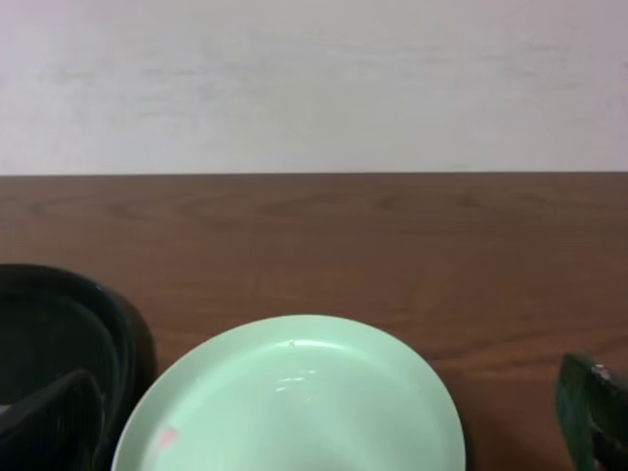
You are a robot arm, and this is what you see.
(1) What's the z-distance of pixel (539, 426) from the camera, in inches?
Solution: 11.0 inches
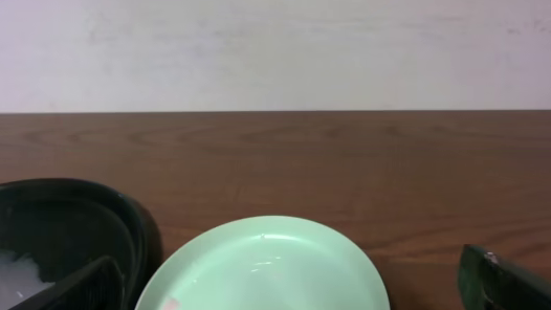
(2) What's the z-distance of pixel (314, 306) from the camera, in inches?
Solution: 10.6 inches
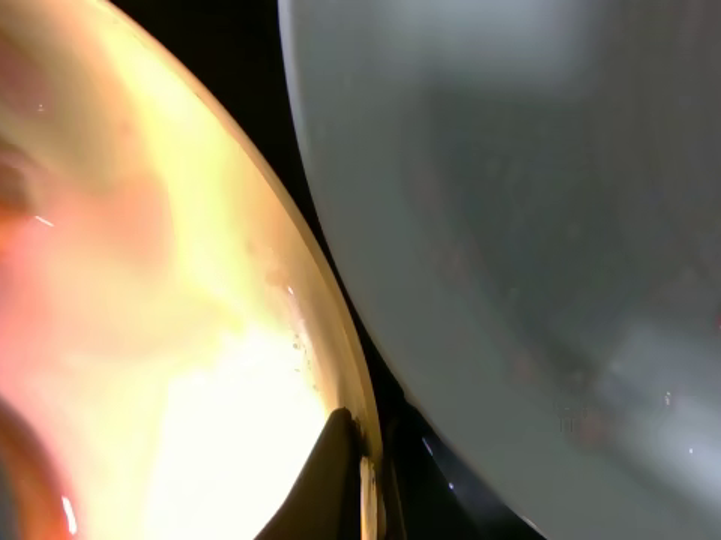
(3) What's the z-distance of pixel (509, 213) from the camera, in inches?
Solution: 3.3 inches
